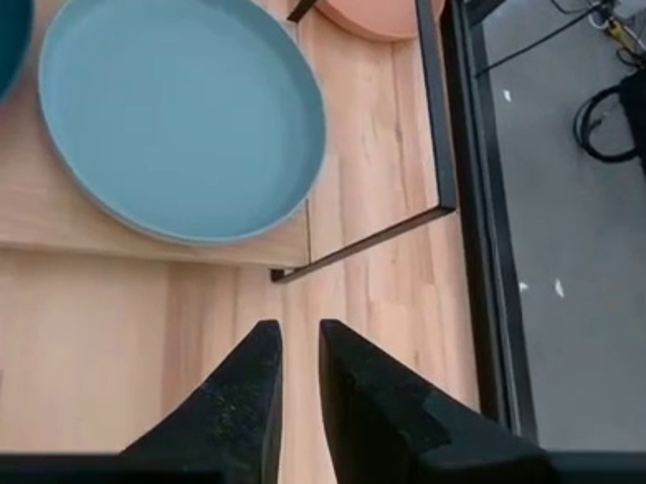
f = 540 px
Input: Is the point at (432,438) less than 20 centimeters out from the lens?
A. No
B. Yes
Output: B. Yes
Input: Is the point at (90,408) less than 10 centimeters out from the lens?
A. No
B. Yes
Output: A. No
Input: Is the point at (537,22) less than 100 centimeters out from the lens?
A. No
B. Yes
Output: A. No
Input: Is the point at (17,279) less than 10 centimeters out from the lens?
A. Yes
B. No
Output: B. No
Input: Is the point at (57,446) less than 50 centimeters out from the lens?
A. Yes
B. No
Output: A. Yes
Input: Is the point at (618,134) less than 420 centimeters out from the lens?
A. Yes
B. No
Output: A. Yes
